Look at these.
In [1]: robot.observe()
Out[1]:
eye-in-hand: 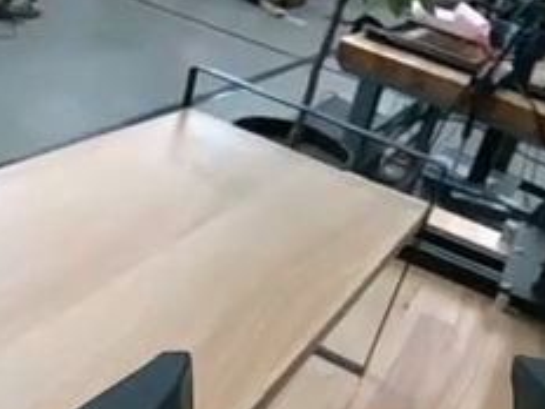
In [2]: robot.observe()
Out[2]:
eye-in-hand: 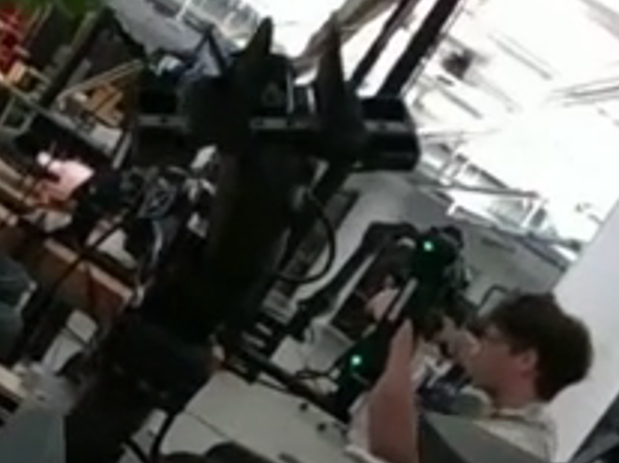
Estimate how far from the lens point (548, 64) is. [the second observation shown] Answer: Roughly 16.5 ft.
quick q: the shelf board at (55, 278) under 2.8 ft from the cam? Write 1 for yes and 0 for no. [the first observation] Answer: 1
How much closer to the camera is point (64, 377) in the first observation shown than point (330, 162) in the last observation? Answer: 1.1 ft.
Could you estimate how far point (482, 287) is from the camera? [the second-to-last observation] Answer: Roughly 2.6 ft.
